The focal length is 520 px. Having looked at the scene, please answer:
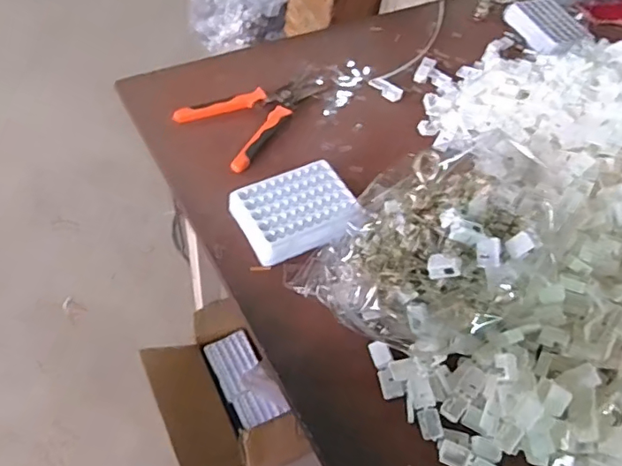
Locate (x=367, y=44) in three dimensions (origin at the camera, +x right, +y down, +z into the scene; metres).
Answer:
(0.089, -0.302, 0.838)

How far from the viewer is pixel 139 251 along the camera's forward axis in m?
1.390

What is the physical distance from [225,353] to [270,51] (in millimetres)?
617

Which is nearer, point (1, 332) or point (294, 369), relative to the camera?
point (294, 369)

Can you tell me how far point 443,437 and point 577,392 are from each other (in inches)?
5.29

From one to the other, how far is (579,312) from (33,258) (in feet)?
4.333

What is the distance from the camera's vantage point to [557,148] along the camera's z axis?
0.645m

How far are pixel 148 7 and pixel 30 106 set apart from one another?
755 mm

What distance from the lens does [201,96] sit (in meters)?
0.741

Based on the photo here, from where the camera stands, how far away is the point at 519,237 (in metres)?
0.469

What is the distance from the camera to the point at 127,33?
7.548 ft

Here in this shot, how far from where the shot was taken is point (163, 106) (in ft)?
2.362

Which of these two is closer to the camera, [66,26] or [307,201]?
[307,201]

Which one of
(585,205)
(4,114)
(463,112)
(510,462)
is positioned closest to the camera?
(510,462)

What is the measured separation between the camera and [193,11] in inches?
73.31

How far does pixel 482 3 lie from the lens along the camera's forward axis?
0.966m

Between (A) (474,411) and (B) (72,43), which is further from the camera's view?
(B) (72,43)

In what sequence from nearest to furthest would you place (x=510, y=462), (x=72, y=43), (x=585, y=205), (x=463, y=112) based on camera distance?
(x=510, y=462), (x=585, y=205), (x=463, y=112), (x=72, y=43)

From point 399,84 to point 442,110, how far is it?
8.6 cm

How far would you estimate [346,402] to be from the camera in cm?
48.4

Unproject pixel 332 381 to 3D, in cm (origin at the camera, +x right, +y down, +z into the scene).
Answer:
(2.0, 13.9, 49.0)

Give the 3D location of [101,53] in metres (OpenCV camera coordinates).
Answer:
(-0.903, -0.773, 2.217)

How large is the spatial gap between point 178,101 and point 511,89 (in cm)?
45.1
